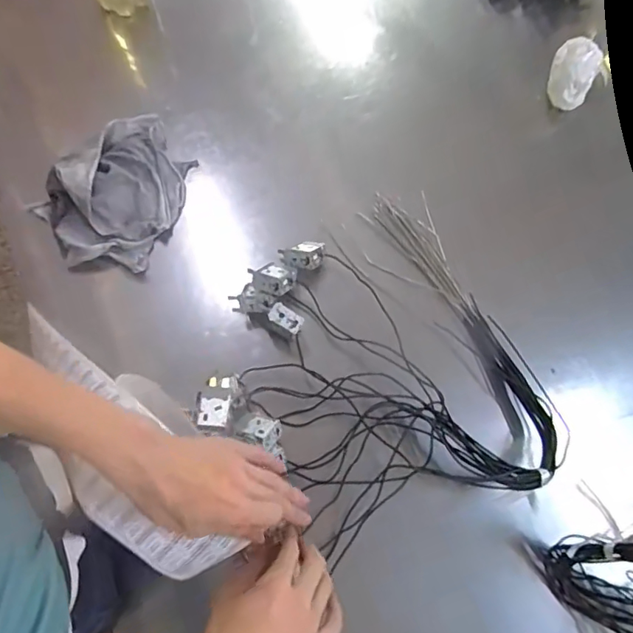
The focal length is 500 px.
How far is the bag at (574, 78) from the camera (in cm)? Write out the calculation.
Endpoints: (598, 46), (548, 98)
Real span ~ 10.5 cm
Span in the image = sqrt((598 - 548)**2 + (98 - 46)**2) = 72 px
Depth = focal length * real span / span in the image = 500 * 10.5 / 72 = 72.9 cm
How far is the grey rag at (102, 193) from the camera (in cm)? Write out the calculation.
Endpoints: (71, 267), (196, 160)
Real span ~ 21.4 cm
Span in the image = sqrt((196 - 71)**2 + (267 - 160)**2) = 165 px
Depth = focal length * real span / span in the image = 500 * 21.4 / 165 = 64.8 cm
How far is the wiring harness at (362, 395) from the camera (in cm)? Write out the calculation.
Endpoints: (376, 200), (554, 476)
Real span ~ 38.3 cm
Span in the image = sqrt((554 - 376)**2 + (476 - 200)**2) = 328 px
Depth = focal length * real span / span in the image = 500 * 38.3 / 328 = 58.4 cm
